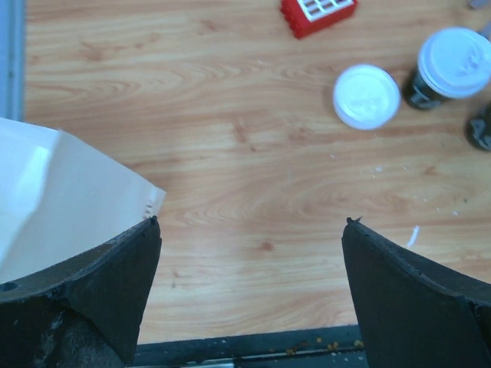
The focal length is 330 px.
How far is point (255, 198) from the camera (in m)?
0.477
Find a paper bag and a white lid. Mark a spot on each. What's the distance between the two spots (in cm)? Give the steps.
Paper bag: pixel (30, 197), depth ≈ 20.0 cm
White lid: pixel (367, 92), depth ≈ 47.7 cm
Offset in the image plane ≈ 33.2 cm
Depth offset = 47.7 - 20.0 = 27.7 cm
Straight-line distance = sqrt(offset in the image plane^2 + depth offset^2) = sqrt(33.2^2 + 27.7^2) = 43.2 cm
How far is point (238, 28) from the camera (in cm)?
51.8
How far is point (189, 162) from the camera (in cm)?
48.5
